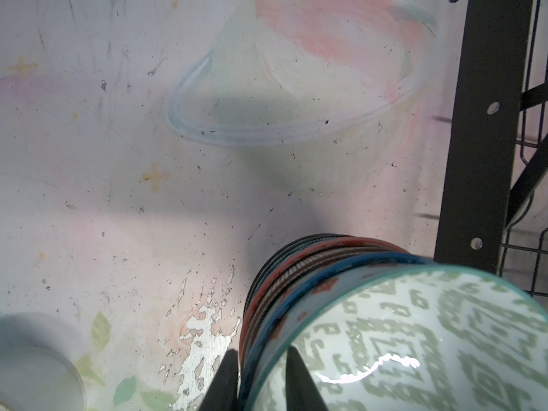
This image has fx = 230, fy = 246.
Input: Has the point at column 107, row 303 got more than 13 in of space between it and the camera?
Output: No.
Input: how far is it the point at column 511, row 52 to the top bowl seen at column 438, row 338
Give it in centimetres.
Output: 20.3 cm.
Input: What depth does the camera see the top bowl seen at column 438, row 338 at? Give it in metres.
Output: 0.111 m.
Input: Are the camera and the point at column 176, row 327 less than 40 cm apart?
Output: Yes.
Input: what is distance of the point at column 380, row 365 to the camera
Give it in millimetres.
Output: 122 mm.
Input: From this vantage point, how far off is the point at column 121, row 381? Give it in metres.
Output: 0.186 m.
